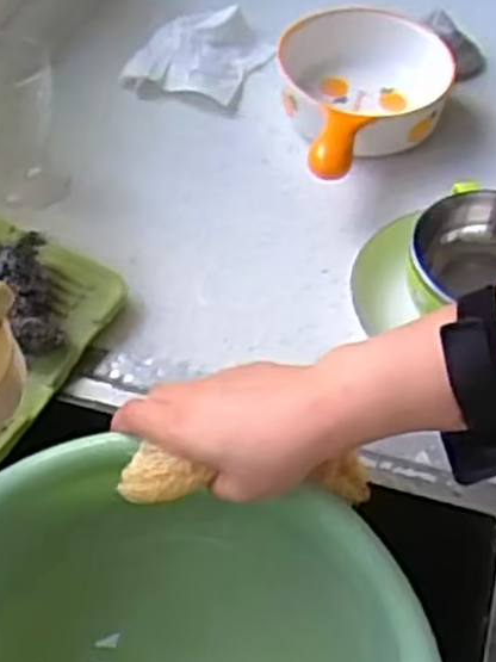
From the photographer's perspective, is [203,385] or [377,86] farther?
[377,86]

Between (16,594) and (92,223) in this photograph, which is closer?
(16,594)

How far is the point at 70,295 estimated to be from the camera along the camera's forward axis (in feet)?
2.136

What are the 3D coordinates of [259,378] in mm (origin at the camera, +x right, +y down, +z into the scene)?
(7, 26, 509)

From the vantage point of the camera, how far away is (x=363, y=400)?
44.8cm

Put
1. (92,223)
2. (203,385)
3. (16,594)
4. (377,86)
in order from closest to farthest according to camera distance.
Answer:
1. (203,385)
2. (16,594)
3. (92,223)
4. (377,86)

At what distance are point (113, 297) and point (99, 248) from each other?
0.065 meters

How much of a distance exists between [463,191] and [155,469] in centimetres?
31.2

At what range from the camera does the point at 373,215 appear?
738mm

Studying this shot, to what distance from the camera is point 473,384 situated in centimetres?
43.5

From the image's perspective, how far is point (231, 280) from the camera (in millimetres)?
696

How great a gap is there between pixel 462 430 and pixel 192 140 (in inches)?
16.44

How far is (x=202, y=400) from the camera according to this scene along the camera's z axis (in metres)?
0.514

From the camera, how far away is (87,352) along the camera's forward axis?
64.3 centimetres

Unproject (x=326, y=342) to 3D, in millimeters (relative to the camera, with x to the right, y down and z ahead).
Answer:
(56, 9, 664)

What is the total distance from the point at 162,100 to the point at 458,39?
272mm

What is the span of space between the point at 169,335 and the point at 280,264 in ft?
0.360

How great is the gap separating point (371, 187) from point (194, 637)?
373 mm

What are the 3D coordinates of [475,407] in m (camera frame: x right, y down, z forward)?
(0.109, 0.037, 0.442)

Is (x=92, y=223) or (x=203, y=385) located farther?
(x=92, y=223)

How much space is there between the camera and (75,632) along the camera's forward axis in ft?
2.152

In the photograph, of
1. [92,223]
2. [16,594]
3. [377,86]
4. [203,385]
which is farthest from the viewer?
[377,86]

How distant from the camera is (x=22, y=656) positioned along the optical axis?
25.13 inches
